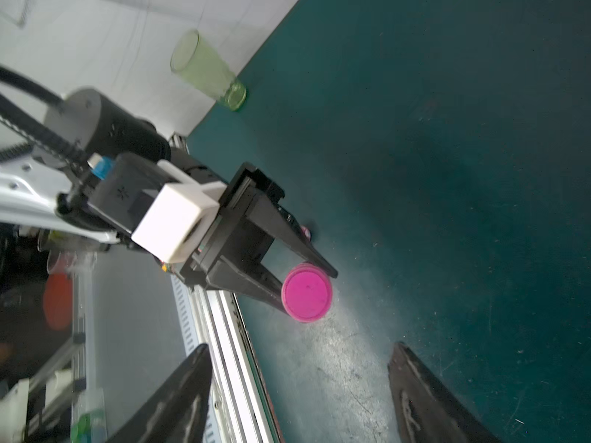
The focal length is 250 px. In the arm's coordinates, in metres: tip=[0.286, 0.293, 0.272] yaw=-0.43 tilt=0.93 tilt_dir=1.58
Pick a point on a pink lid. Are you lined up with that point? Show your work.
Pink lid: pixel (306, 289)
Going straight down, the gripper lands at: (400, 327)
Gap right in the image ~ -0.022 m
Gap up in the image ~ 0.028 m
Image right, in the arm's axes = (cos(yaw), sin(yaw)) = (cos(-0.43), sin(-0.43)) = (0.909, -0.417)
Image up, in the arm's axes = (-sin(yaw), cos(yaw)) = (0.417, 0.909)
Move = gap right * image right + gap up * image up = -0.022 * (0.909, -0.417) + 0.028 * (0.417, 0.909) = (-0.008, 0.035) m
Target = tip + move = (0.286, 0.293) + (-0.008, 0.035) = (0.278, 0.328) m
Length of the move = sqrt((-0.008)**2 + 0.035**2) = 0.036 m
Lined up (within 0.02 m)? 0.036 >= 0.02, so no
